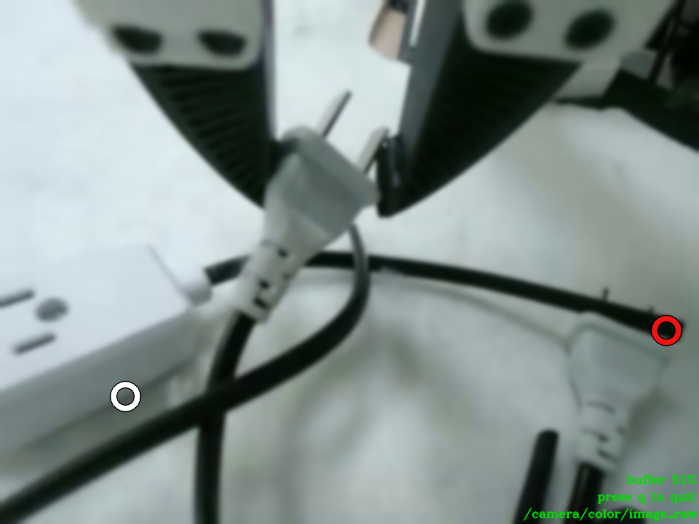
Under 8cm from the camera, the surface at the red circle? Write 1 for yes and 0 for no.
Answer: 0
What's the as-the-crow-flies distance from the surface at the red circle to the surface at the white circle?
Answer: about 14.2cm
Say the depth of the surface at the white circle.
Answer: about 11.1cm
